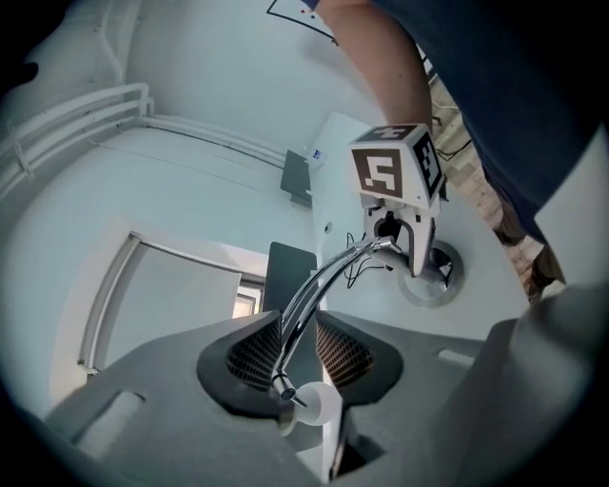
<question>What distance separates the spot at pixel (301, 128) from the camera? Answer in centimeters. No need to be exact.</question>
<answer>125 centimeters</answer>
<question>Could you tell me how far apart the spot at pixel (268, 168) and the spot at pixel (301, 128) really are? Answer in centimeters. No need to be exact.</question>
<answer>57 centimeters</answer>
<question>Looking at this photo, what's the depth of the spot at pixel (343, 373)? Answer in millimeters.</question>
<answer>68 millimeters</answer>
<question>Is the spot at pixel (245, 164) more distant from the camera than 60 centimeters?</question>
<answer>yep</answer>
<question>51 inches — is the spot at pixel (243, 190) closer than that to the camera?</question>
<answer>yep</answer>
